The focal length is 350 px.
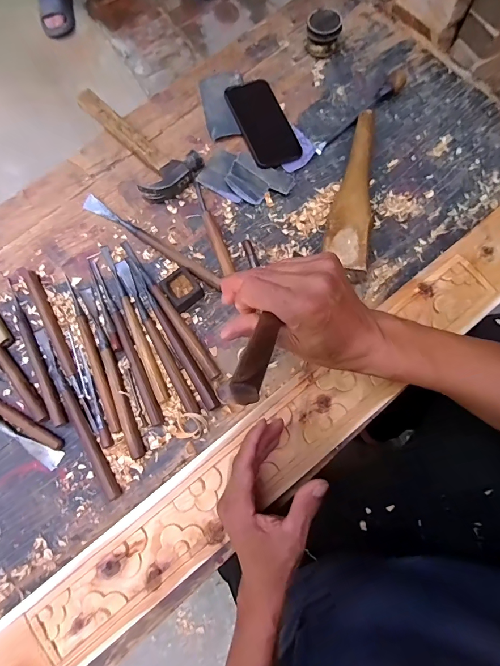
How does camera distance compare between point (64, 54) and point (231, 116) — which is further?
point (64, 54)

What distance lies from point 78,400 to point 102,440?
0.07 m

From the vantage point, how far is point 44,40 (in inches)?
50.65

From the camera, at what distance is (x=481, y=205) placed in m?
0.53

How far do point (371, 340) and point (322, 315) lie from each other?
0.07 metres

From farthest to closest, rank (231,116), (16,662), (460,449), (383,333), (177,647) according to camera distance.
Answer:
1. (177,647)
2. (231,116)
3. (460,449)
4. (16,662)
5. (383,333)

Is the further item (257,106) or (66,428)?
(257,106)

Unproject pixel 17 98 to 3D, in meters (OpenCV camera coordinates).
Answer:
(-0.837, -0.845, 1.262)

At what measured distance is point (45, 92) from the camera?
126.0cm

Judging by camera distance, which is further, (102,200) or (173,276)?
(102,200)

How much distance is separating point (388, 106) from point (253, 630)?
740 millimetres

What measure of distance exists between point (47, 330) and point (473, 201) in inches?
25.79

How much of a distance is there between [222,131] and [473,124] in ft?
1.32

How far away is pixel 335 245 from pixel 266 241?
107 mm

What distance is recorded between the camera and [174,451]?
0.47 meters

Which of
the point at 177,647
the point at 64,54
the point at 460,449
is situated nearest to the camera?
the point at 460,449

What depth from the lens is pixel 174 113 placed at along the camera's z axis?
592 mm

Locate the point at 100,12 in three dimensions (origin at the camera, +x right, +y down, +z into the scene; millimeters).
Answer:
(-550, -1182, 1292)

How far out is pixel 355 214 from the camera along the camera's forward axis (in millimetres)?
485

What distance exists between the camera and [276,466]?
16.94 inches

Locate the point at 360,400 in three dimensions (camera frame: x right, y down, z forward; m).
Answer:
(0.139, 0.086, 0.443)

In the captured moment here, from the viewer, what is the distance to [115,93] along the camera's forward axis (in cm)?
121.0

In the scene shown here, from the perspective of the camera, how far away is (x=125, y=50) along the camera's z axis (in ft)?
4.08
